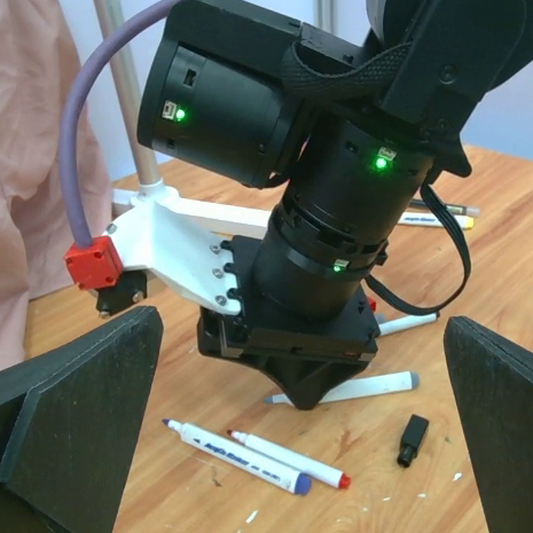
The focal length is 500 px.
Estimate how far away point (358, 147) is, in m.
0.20
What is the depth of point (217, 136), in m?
0.20
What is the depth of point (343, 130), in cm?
20.4
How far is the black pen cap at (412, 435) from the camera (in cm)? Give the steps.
Physical span ≈ 3.4 cm
Endpoints: (401, 466), (420, 417)
Apparent span = √((420 - 401)² + (466 - 417)²) = 53 px
Distance from the camera = focal length · physical span / apparent span = 500 · 3.4 / 53 = 32.1 cm
